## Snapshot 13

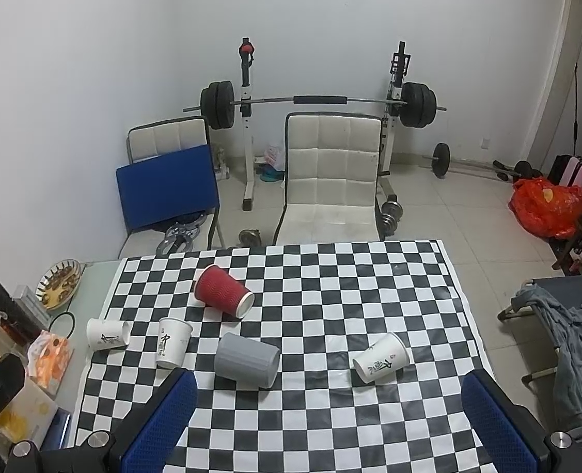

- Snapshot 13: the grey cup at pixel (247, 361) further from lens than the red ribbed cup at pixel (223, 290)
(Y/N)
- N
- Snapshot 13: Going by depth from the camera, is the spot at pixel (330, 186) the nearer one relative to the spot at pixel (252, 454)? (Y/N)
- N
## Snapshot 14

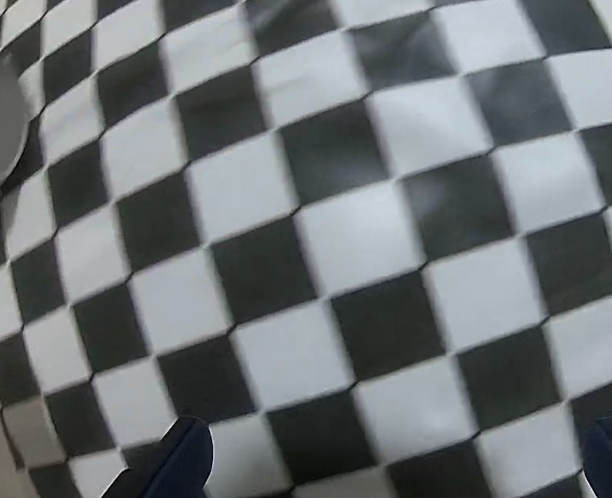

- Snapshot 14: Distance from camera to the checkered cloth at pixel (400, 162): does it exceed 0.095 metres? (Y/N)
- Y
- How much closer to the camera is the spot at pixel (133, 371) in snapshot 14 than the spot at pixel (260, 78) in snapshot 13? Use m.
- 1.82 metres
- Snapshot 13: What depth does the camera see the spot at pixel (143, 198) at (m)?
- 1.31 metres
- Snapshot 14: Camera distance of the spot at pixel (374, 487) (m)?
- 0.20 metres
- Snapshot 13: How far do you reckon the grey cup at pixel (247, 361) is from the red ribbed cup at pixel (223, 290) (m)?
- 0.17 metres
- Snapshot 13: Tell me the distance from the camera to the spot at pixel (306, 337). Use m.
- 0.60 metres
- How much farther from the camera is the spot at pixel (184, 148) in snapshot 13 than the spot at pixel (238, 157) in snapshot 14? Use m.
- 1.13 metres
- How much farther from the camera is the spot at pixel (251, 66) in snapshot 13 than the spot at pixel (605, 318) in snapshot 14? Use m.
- 1.79 metres
